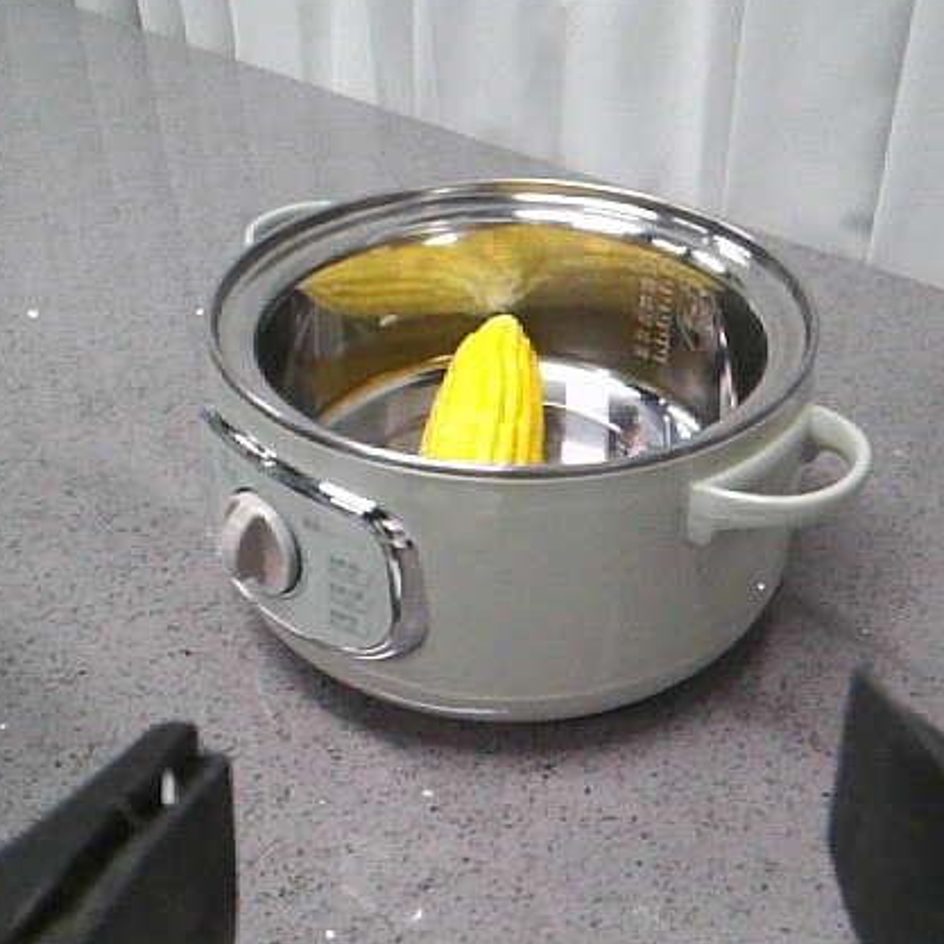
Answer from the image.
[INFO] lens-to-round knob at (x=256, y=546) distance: 0.39 metres.
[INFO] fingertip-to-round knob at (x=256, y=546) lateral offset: Left 0.09 metres.
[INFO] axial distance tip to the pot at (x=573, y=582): 0.24 metres.
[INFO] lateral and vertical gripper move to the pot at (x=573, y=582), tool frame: Right 0.02 metres / down 0.09 metres.
